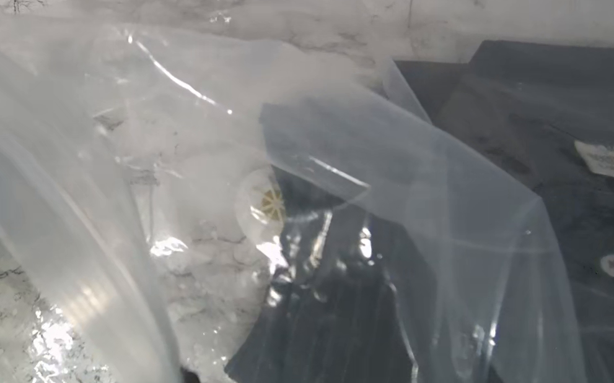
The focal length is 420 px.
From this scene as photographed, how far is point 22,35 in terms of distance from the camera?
11.93 inches

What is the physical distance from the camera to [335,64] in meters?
0.337

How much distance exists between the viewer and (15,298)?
24.0cm

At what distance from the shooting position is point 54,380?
0.232m

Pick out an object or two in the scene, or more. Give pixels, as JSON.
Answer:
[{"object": "round white valve", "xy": [264, 204]}]

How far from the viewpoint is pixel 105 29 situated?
0.316 metres

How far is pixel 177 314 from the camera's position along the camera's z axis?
265mm
